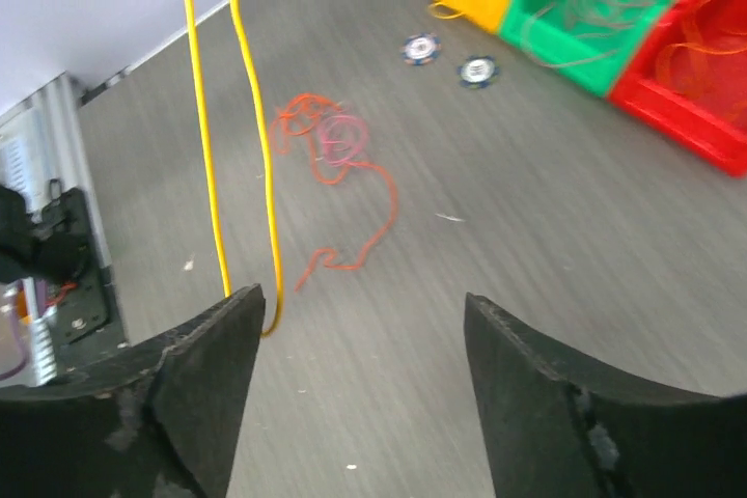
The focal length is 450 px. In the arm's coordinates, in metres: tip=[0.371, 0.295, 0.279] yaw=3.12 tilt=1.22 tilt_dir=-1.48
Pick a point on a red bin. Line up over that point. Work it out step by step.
Red bin: at (712, 83)
Spot straight below the gripper: (450, 361)
Gap right in the picture ≈ 0.235 m
Gap up in the picture ≈ 0.224 m
Picture right, in the arm's axes = (cos(yaw), sin(yaw)) = (cos(3.12), sin(3.12)) = (-1.000, 0.022)
Picture up, in the arm's axes = (-sin(yaw), cos(yaw)) = (-0.022, -1.000)
Move = gap right * picture right + gap up * picture up = 0.235 * (-1.000, 0.022) + 0.224 * (-0.022, -1.000) = (-0.240, -0.219) m
New position = tip + move = (0.371, 0.295) + (-0.240, -0.219) = (0.131, 0.076) m
Distance to move = sqrt((-0.240)^2 + (-0.219)^2) = 0.325 m
Already lined up (within 0.02 m)? 0.325 >= 0.02, so no
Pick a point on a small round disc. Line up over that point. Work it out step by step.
Small round disc: at (421, 47)
Spot straight below the gripper: (450, 361)
Gap right in the picture ≈ -0.013 m
Gap up in the picture ≈ 0.332 m
Picture right, in the arm's axes = (cos(yaw), sin(yaw)) = (cos(3.12), sin(3.12)) = (-1.000, 0.022)
Picture up, in the arm's axes = (-sin(yaw), cos(yaw)) = (-0.022, -1.000)
Move = gap right * picture right + gap up * picture up = -0.013 * (-1.000, 0.022) + 0.332 * (-0.022, -1.000) = (0.006, -0.332) m
New position = tip + move = (0.371, 0.295) + (0.006, -0.332) = (0.377, -0.037) m
Distance to move = sqrt(0.006^2 + (-0.332)^2) = 0.332 m
Already lined up (within 0.02 m)? 0.332 >= 0.02, so no
